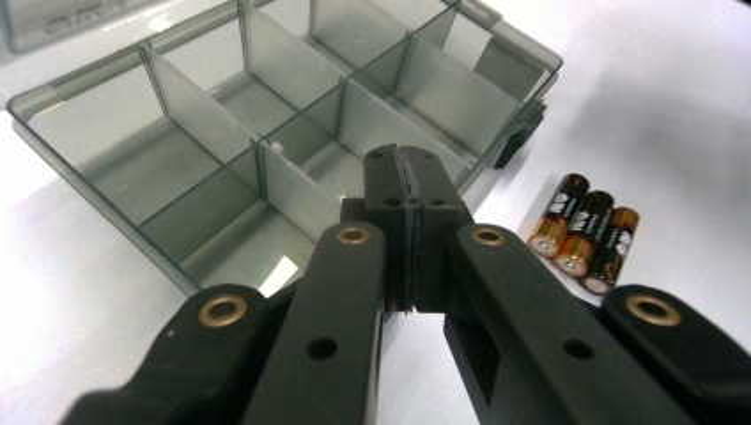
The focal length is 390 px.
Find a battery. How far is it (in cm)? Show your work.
Pixel: (551, 231)
Edges: (546, 207), (571, 220)
Apparent size = sqrt((571 - 546)^2 + (220 - 207)^2) = 28 px
Real size: about 1.3 cm
Distance from the camera = focal length * real size / apparent size = 390 * 1.3 / 28 = 18.1 cm
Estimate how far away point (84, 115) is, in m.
0.174
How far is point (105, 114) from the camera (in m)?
0.176
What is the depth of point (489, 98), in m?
0.179
